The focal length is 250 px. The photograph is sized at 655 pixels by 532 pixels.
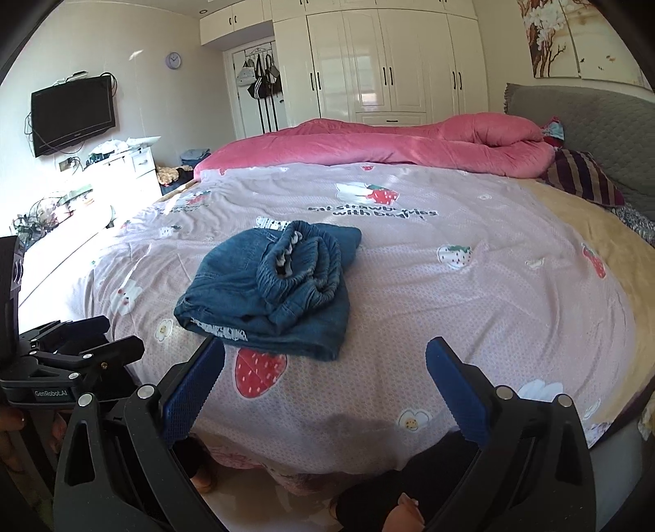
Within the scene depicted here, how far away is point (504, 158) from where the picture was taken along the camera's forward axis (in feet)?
2.353

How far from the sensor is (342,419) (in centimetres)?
18.6

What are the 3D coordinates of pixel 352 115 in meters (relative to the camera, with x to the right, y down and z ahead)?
(0.298, -1.726, 2.419)

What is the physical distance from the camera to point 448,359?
8.5 centimetres

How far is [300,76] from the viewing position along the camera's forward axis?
2.184 m

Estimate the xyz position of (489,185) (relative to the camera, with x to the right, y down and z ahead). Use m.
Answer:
(0.441, -0.225, 0.542)

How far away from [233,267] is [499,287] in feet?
1.010

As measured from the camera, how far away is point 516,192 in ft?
1.687

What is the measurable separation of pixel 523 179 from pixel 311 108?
8.049 ft

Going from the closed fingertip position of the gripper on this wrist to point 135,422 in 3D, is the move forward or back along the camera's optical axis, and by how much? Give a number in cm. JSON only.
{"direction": "back", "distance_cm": 8.3}

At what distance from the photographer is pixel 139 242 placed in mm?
494

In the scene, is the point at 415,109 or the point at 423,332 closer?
the point at 423,332

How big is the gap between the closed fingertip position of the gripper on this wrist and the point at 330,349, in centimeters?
8.0

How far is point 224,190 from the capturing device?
739mm

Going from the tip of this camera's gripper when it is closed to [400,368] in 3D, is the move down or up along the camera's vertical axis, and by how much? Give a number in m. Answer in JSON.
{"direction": "down", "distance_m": 0.050}

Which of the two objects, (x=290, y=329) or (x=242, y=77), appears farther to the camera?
(x=242, y=77)

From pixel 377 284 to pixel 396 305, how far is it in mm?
39

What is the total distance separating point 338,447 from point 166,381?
192 mm

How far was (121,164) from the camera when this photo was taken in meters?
1.178

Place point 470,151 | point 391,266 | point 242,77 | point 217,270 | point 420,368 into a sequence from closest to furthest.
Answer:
point 420,368
point 217,270
point 391,266
point 470,151
point 242,77

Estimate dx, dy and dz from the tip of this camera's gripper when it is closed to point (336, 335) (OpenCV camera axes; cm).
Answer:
(0.8, 2.1, 8.3)

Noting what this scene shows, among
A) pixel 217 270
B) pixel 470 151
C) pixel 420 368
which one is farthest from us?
pixel 470 151

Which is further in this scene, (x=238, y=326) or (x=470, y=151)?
(x=470, y=151)

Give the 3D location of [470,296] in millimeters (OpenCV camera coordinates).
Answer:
(158, 30, 239)

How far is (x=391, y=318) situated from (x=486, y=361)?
0.342ft

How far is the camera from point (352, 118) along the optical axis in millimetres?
2438

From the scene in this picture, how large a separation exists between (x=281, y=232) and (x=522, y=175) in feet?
3.179
